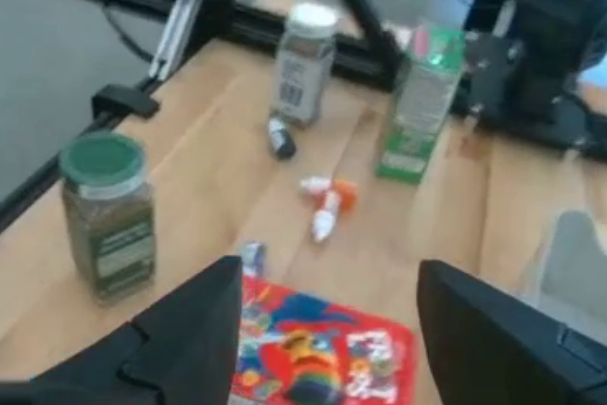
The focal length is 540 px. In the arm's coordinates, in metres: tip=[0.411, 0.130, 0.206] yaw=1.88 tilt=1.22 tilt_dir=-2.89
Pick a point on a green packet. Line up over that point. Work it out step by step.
Green packet: at (428, 74)
Going straight down, the gripper lands: below the image
Gap right in the image ≈ 0.113 m
Gap up in the image ≈ 0.296 m
Image right, in the arm's axes = (cos(yaw), sin(yaw)) = (cos(1.88), sin(1.88)) = (-0.304, 0.953)
Image up, in the arm's axes = (-sin(yaw), cos(yaw)) = (-0.953, -0.304)
Move = gap right * image right + gap up * image up = 0.113 * (-0.304, 0.953) + 0.296 * (-0.953, -0.304) = (-0.316, 0.018) m
New position = tip + move = (0.411, 0.130) + (-0.316, 0.018) = (0.095, 0.148) m
Length of the move = sqrt((-0.316)^2 + 0.018^2) = 0.317 m
Lined up already (within 0.02 m)? 0.317 >= 0.02, so no
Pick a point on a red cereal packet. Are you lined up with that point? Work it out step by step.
Red cereal packet: at (319, 364)
Going straight down, the gripper lands: below the image
Gap right in the image ≈ 0.033 m
Gap up in the image ≈ 0.087 m
Image right, in the arm's axes = (cos(yaw), sin(yaw)) = (cos(1.88), sin(1.88)) = (-0.304, 0.953)
Image up, in the arm's axes = (-sin(yaw), cos(yaw)) = (-0.953, -0.304)
Move = gap right * image right + gap up * image up = 0.033 * (-0.304, 0.953) + 0.087 * (-0.953, -0.304) = (-0.093, 0.005) m
New position = tip + move = (0.411, 0.130) + (-0.093, 0.005) = (0.318, 0.135) m
Length of the move = sqrt((-0.093)^2 + 0.005^2) = 0.093 m
Lined up (within 0.02 m)? 0.093 >= 0.02, so no
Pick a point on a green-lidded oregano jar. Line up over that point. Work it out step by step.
Green-lidded oregano jar: at (111, 208)
Going straight down, the gripper lands: below the image
Gap right in the image ≈ -0.090 m
Gap up in the image ≈ 0.143 m
Image right, in the arm's axes = (cos(yaw), sin(yaw)) = (cos(1.88), sin(1.88)) = (-0.304, 0.953)
Image up, in the arm's axes = (-sin(yaw), cos(yaw)) = (-0.953, -0.304)
Move = gap right * image right + gap up * image up = -0.090 * (-0.304, 0.953) + 0.143 * (-0.953, -0.304) = (-0.109, -0.129) m
New position = tip + move = (0.411, 0.130) + (-0.109, -0.129) = (0.302, 0.001) m
Length of the move = sqrt((-0.109)^2 + (-0.129)^2) = 0.169 m
Lined up already (within 0.02 m)? 0.169 >= 0.02, so no
